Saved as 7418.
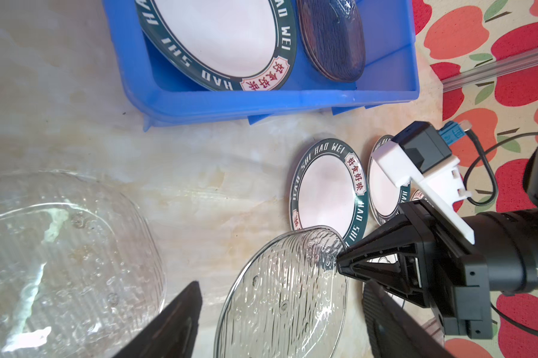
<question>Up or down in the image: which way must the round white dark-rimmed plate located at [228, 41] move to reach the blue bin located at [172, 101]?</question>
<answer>down</answer>
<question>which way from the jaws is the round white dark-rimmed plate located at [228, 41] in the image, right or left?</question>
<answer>left</answer>
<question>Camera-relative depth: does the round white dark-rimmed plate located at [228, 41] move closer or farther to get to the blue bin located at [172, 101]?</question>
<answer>closer</answer>
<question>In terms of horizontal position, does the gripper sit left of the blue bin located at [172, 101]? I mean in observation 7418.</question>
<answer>no</answer>
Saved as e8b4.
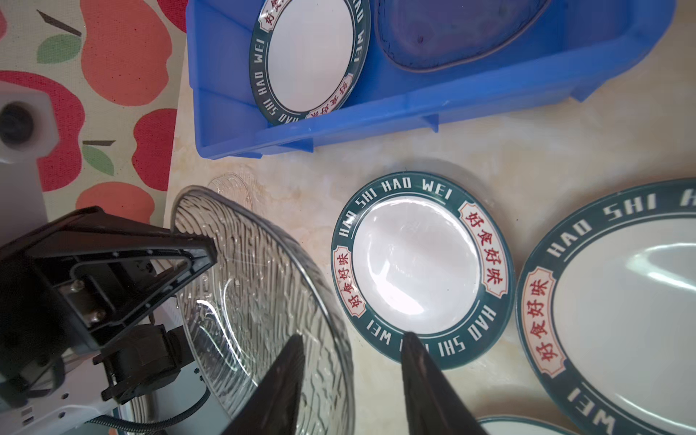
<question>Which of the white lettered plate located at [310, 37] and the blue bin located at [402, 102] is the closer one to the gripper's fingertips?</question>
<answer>the blue bin</answer>
